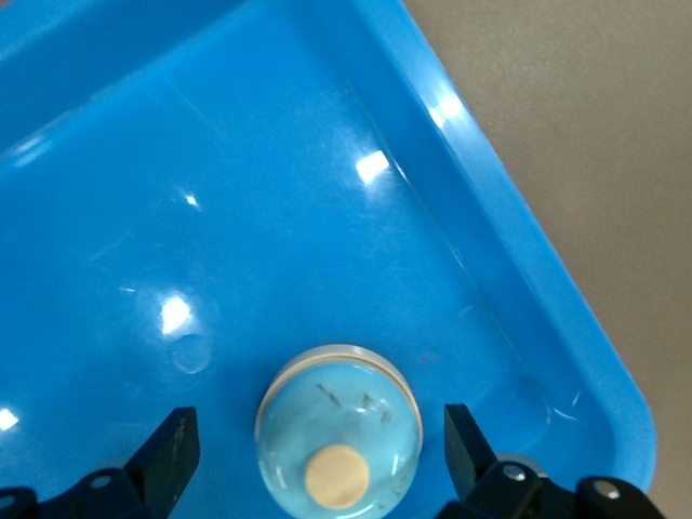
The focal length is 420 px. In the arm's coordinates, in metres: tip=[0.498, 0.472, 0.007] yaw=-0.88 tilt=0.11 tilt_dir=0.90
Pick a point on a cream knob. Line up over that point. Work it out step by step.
Cream knob: at (337, 478)
Where the gripper would land: (320, 413)
Offset right in the image ≈ 0.007 m
Offset up in the image ≈ -0.011 m
Image right, in the arm's axes = (cos(yaw), sin(yaw)) = (cos(-0.88), sin(-0.88)) = (0.637, -0.771)
Image up, in the arm's axes = (-sin(yaw), cos(yaw)) = (0.771, 0.637)
Move = offset right × image right + offset up × image up = 0.007 × (0.637, -0.771) + (-0.011) × (0.771, 0.637) = (-0.004, -0.012) m
Goal = tip + move = (0.498, 0.472) + (-0.004, -0.012) = (0.494, 0.460) m
Length of the move = √((-0.004)² + (-0.012)²) = 0.013 m
Already lined up (within 0.02 m)? 0.013 < 0.02, so yes
